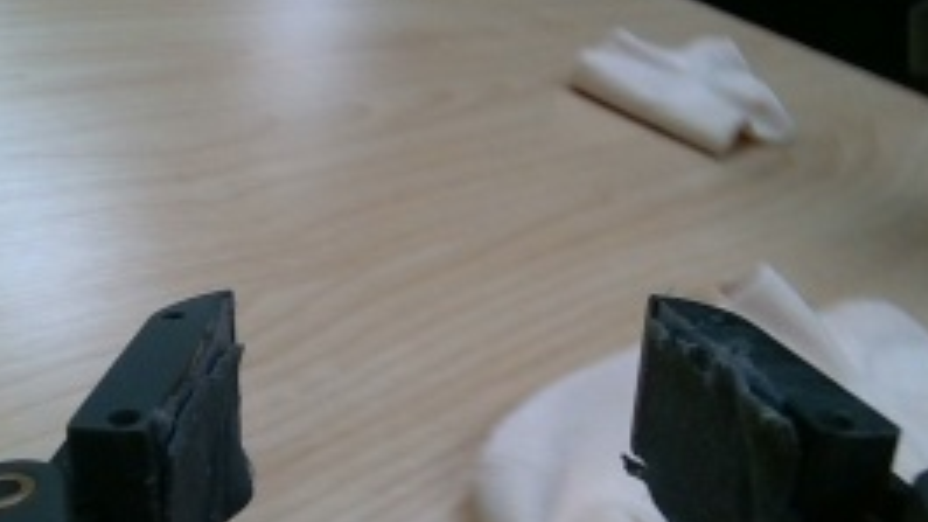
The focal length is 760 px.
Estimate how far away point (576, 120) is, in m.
0.342
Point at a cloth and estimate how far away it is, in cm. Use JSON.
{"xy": [691, 89], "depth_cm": 35.6}
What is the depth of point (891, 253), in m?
0.294
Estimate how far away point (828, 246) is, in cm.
29.0
